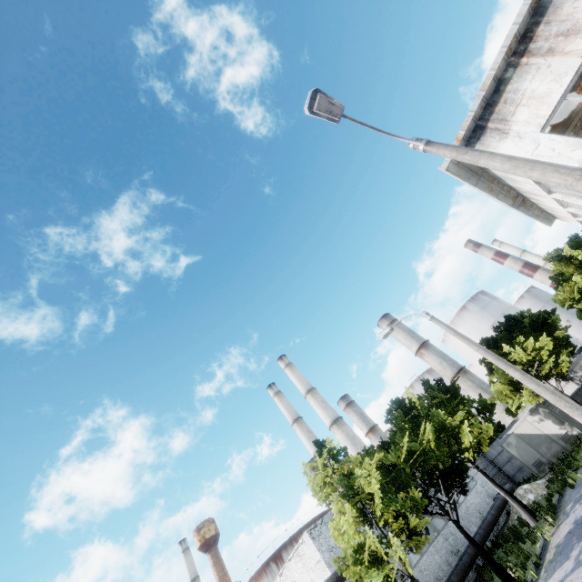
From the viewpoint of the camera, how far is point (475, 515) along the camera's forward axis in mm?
23625

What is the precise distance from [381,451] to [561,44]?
19.0 m

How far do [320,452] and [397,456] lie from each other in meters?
4.39

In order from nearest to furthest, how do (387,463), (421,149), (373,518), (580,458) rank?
(421,149) < (373,518) < (387,463) < (580,458)

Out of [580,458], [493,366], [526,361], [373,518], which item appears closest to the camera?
[373,518]

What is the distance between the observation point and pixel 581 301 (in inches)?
1016

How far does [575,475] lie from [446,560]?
398 inches

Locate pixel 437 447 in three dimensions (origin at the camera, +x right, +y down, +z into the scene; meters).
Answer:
(8.63, 9.22, 17.11)

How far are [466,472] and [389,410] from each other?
7.18 metres

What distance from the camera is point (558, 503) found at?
55.6 feet

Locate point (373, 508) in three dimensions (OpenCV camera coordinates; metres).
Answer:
(4.08, 10.80, 14.43)

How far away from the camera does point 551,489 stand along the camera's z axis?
18.9 m

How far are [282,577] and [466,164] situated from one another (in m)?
28.4

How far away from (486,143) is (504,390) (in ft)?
72.0

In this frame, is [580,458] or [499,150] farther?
[580,458]

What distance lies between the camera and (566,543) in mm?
12688

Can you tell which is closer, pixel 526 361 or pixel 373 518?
pixel 373 518

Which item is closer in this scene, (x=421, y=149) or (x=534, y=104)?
(x=421, y=149)

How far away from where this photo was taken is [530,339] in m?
22.7

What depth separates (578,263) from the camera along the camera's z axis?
79.4 ft

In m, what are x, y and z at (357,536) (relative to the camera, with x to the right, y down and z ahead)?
(3.30, 12.13, 14.35)

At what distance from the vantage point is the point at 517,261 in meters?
79.5

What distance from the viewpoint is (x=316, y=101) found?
613 cm
